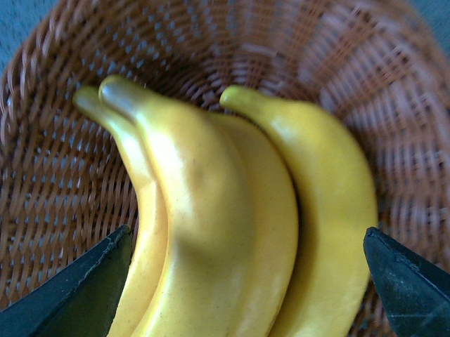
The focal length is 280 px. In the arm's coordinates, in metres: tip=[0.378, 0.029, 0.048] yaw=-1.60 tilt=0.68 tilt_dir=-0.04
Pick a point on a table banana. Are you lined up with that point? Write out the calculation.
Table banana: pixel (324, 158)
Where the gripper would land if lowered straight down: (244, 232)
Offset right in the picture ≈ 0.043 m
Offset up in the picture ≈ 0.035 m
Picture right, in the arm's axes = (cos(yaw), sin(yaw)) = (cos(-1.60), sin(-1.60)) = (-0.029, -1.000)
Picture up, in the arm's axes = (-sin(yaw), cos(yaw)) = (1.000, -0.029)
Move = offset right × picture right + offset up × picture up = 0.043 × (-0.029, -1.000) + 0.035 × (1.000, -0.029) = (0.034, -0.044) m
Target = tip + move = (0.378, 0.029) + (0.034, -0.044) = (0.412, -0.015) m
Length of the move = √(0.034² + (-0.044)²) = 0.056 m
Lined up (within 0.02 m)? 0.056 ≥ 0.02, so no
